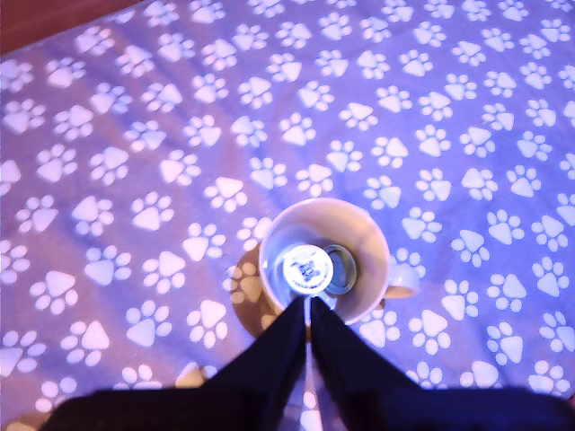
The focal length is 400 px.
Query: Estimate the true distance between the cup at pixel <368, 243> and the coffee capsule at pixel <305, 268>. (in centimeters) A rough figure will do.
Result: 5
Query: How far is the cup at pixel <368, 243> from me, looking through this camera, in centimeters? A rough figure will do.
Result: 27
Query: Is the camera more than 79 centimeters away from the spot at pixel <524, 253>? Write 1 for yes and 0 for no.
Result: 0
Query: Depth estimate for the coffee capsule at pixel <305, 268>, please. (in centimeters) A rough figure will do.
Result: 28
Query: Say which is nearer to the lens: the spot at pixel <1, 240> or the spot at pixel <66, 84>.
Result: spot at pixel <1, 240>
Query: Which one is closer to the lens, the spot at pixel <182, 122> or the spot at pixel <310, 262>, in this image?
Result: spot at pixel <310, 262>
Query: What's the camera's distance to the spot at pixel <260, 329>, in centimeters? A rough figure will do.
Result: 30
